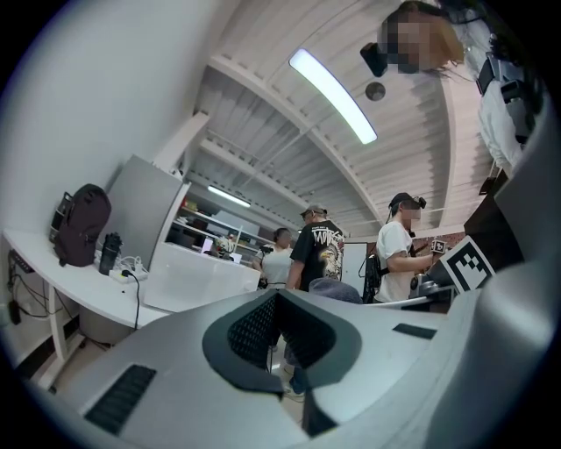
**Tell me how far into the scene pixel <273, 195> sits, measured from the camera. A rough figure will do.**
approx. 369cm

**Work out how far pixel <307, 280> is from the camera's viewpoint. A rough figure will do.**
approx. 89cm

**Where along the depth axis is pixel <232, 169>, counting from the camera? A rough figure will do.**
approx. 293cm

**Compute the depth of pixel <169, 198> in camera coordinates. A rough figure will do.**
approx. 86cm

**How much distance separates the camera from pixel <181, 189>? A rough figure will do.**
approx. 93cm

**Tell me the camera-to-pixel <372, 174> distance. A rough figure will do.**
approx. 211cm

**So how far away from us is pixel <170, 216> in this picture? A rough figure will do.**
approx. 86cm

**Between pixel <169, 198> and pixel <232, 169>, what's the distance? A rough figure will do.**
approx. 235cm

